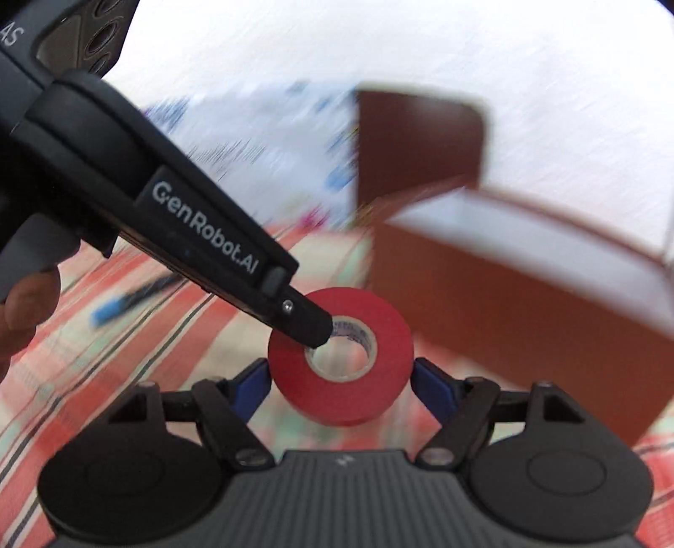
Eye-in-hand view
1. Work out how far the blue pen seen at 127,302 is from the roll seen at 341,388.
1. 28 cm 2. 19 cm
1.
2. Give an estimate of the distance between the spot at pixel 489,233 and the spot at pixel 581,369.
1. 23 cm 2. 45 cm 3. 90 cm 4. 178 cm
1.
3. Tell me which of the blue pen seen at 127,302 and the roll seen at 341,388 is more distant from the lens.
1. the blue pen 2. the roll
1.
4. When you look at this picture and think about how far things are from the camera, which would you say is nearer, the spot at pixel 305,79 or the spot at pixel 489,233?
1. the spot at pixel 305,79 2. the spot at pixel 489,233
2.
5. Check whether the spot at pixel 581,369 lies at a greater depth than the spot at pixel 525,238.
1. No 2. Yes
1.
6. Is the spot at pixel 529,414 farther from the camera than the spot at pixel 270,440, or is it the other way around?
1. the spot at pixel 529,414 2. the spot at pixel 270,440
2.
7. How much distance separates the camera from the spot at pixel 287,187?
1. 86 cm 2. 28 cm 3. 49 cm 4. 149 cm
3.
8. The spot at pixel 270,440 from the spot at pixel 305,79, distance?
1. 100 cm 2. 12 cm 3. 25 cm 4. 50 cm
4.
